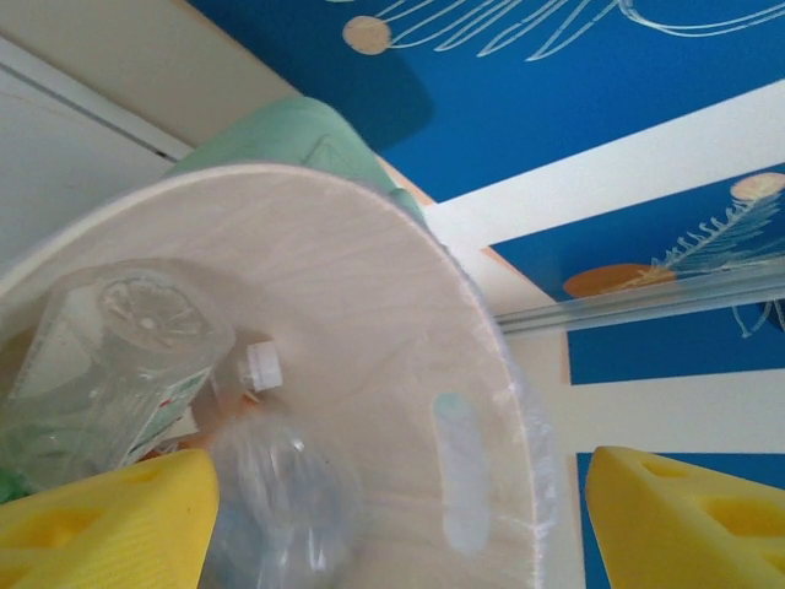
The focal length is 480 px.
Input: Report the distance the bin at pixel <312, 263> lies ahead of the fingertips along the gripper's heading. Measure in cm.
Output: 15.1 cm
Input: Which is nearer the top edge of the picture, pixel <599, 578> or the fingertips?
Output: the fingertips
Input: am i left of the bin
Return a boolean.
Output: false
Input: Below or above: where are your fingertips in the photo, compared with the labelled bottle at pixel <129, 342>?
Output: below
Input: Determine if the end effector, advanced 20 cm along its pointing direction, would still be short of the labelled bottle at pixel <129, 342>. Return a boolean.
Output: false
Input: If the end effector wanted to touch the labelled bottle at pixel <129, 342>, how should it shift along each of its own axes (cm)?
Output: 10.9 cm to the left, 3.0 cm down, 9.6 cm forward
